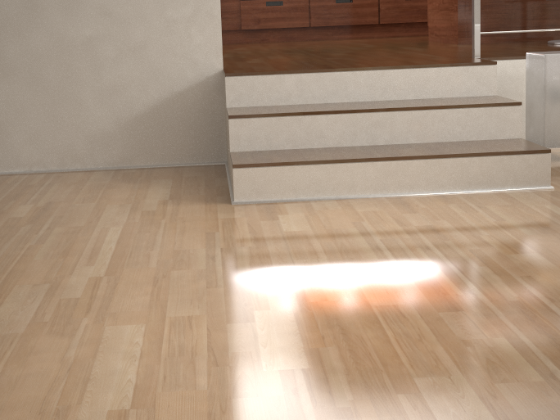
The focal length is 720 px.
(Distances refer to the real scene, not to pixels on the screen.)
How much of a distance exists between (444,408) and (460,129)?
5.99ft

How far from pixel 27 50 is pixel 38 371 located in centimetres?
211

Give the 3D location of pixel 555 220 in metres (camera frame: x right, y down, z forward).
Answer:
(0.89, 0.03, 2.42)

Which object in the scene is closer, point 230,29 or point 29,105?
point 29,105

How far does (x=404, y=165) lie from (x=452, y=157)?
0.60 feet

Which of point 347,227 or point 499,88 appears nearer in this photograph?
point 347,227

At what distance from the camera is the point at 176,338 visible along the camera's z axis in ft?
5.35

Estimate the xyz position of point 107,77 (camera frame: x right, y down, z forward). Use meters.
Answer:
(-0.81, -0.61, 3.26)

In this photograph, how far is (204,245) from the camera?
2249 millimetres

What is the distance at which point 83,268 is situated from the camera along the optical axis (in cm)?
207

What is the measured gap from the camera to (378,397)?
4.56 feet

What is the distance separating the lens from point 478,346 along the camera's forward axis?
1.58 meters

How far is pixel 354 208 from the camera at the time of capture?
262 cm

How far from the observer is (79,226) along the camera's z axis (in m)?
2.47

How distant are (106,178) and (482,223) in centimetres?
163

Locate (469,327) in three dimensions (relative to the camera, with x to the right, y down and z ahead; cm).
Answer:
(41, 25, 167)

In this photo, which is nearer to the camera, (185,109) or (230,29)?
(185,109)

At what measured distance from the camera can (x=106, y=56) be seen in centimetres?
323

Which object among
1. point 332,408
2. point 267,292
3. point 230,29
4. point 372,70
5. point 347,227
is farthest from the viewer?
point 230,29

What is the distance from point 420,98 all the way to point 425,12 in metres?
3.39

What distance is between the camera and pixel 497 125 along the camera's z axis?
9.84 feet

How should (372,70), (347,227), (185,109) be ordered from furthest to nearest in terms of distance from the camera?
(185,109), (372,70), (347,227)

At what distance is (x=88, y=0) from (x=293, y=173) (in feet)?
4.34
